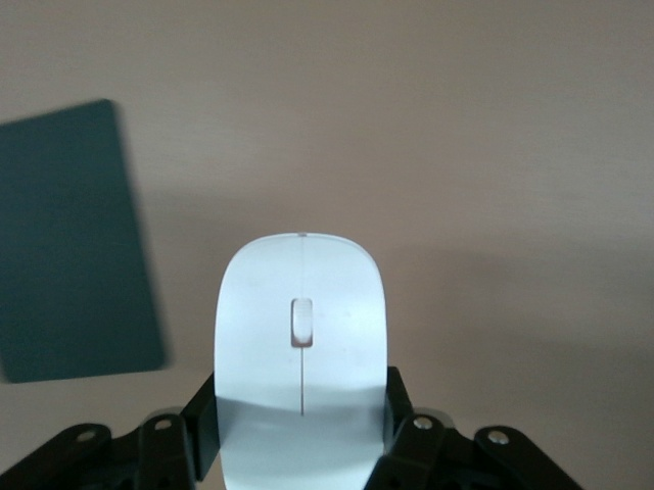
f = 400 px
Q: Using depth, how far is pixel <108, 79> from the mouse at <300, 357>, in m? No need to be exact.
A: Approx. 0.27 m.
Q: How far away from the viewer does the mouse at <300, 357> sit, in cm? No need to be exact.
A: Approx. 13 cm.
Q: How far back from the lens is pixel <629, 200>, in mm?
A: Approx. 238 mm.
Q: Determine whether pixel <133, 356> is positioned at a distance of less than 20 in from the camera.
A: Yes.
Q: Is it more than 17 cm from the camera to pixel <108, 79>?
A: Yes.
